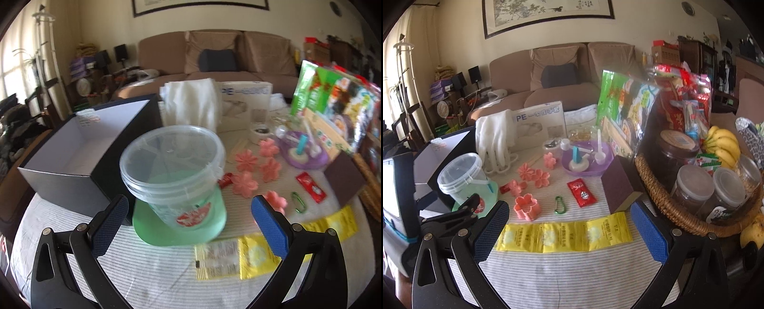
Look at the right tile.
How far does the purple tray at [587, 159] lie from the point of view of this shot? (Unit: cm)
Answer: around 36.9 cm
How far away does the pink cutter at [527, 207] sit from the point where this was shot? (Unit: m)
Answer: around 0.268 m
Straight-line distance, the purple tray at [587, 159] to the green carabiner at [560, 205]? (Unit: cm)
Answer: around 14.0 cm
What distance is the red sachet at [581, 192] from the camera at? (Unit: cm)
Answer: around 29.9 cm
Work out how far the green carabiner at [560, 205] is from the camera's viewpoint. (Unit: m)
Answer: around 0.285 m
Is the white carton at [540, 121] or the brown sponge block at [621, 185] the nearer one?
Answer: the brown sponge block
